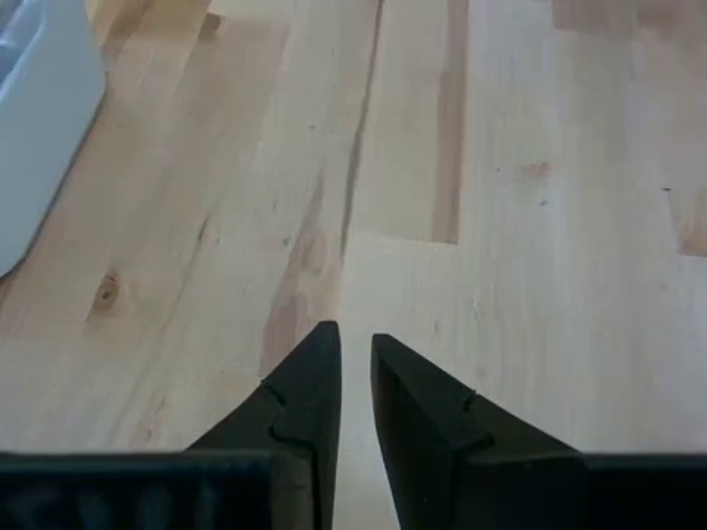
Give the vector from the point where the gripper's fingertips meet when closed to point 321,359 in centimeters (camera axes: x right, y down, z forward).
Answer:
(-0.6, -0.2, -2.1)

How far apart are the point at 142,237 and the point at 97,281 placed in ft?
0.08

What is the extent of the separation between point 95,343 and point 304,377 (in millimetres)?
114

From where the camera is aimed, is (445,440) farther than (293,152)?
No

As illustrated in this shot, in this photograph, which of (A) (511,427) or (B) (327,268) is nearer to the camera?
(A) (511,427)

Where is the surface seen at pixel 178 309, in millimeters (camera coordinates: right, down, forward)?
(-63, 16, 168)

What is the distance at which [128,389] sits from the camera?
0.15m

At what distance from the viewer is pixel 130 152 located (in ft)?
0.64

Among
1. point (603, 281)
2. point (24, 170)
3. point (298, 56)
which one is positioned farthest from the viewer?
point (298, 56)

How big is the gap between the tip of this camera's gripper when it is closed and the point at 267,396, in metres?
0.04

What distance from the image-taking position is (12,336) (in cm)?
15.7

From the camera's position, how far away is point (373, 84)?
224 millimetres

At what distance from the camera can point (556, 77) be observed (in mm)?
236

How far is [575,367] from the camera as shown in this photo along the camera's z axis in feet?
0.57

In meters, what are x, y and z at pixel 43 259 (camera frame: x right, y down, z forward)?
(-0.117, -0.002, 0.170)

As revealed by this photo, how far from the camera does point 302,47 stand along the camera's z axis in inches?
9.03

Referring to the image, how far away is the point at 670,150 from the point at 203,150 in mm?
204

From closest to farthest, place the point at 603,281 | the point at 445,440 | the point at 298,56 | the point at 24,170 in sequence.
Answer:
the point at 445,440 → the point at 24,170 → the point at 603,281 → the point at 298,56

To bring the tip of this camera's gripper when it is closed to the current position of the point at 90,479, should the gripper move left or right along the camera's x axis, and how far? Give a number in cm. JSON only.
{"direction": "left", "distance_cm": 2.0}

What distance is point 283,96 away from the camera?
21.6 centimetres

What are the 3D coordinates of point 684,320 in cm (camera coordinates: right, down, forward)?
(12.2, 2.1, 18.6)

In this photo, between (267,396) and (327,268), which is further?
(327,268)

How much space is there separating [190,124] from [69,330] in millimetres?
100

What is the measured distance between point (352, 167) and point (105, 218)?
102 millimetres

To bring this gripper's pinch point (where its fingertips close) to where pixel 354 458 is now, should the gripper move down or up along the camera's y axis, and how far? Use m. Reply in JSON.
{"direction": "down", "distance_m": 0.042}

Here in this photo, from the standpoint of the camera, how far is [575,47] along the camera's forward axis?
0.25 m

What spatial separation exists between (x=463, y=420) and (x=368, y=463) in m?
0.10
